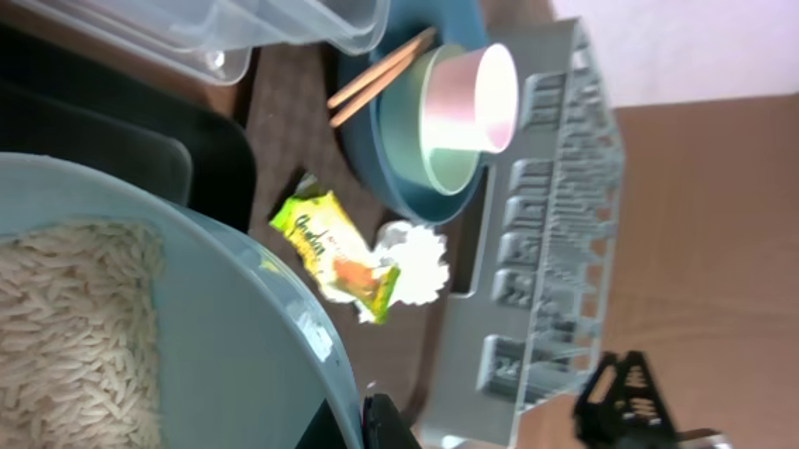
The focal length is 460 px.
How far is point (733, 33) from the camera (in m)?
0.703
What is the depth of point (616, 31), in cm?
74.3
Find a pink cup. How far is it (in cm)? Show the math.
Location: (471, 86)
Edge pixels: (467, 150), (475, 50)
Apparent size = √((475 - 467)² + (150 - 50)²) = 100 px
Actual size ≈ 6.8 cm
Depth = focal length × actual size / apparent size = 460 × 6.8 / 100 = 31.3 cm
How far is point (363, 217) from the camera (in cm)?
37.3
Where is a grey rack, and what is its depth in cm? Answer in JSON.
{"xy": [525, 315], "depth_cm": 46.6}
